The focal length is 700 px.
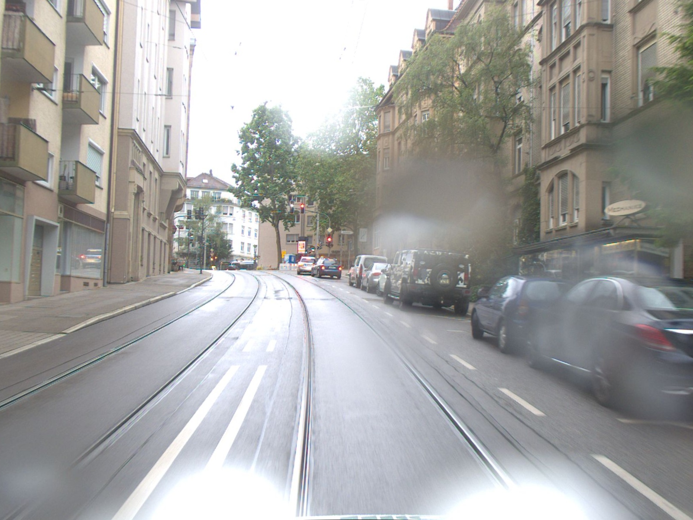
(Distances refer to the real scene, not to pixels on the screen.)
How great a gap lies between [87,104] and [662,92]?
17.2m

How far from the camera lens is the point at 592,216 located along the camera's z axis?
24322 millimetres

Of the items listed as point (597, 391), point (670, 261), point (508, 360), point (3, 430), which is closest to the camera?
point (3, 430)

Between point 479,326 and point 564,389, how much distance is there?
6.13m

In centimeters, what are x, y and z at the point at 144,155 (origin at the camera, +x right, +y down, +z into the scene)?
(-1008, -497, 3499)

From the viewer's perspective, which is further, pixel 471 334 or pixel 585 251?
pixel 585 251

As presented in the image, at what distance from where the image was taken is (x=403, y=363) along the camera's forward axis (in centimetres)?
1014

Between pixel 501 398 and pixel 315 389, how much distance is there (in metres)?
2.14

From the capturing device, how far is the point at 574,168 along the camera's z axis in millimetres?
25357

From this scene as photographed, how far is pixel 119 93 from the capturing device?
1233 inches

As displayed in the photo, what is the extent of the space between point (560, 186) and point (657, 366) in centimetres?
2116

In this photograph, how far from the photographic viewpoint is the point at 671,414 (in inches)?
288

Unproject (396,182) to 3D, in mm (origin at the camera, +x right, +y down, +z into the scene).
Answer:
(4551, -6789, 63860)

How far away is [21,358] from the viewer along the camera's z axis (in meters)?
11.2

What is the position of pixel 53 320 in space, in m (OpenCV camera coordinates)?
(-6.43, 1.25, 15.45)

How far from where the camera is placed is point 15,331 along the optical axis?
13952 mm

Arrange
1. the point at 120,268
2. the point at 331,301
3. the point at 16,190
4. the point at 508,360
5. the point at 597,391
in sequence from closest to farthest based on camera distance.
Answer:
the point at 597,391 → the point at 508,360 → the point at 16,190 → the point at 331,301 → the point at 120,268

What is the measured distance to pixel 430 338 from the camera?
13.7 meters

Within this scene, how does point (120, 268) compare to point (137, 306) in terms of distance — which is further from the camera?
point (120, 268)

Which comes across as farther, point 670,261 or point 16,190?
point 670,261

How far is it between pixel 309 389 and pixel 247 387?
75cm

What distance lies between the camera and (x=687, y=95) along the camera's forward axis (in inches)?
630

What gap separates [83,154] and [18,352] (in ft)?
46.3
